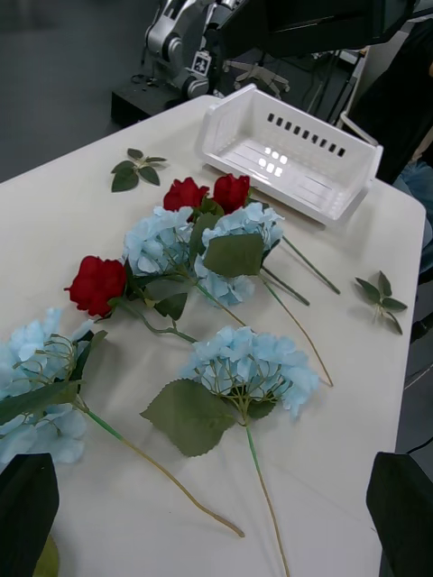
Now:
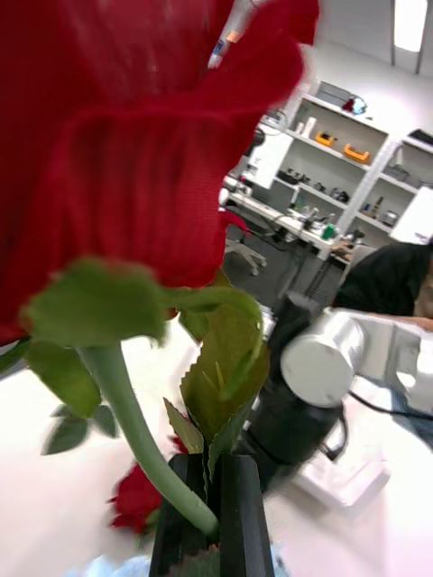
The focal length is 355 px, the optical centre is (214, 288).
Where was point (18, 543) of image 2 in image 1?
[110, 229]
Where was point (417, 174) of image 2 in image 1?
out of view
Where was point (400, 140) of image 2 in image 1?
out of view
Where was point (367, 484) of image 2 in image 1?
[350, 202]
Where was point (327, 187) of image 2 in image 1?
out of view
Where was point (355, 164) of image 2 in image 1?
out of view
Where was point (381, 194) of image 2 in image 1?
out of view
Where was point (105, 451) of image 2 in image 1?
[152, 191]
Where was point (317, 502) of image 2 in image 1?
[315, 225]
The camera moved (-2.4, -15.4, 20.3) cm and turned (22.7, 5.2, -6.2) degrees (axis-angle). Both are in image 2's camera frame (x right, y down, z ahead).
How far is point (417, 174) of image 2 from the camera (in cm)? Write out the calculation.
Match in image 1: out of view, so can't triangulate
Depth ≈ 464.6 cm
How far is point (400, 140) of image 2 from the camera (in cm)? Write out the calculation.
Match in image 1: out of view, so can't triangulate
Depth ≈ 467.9 cm
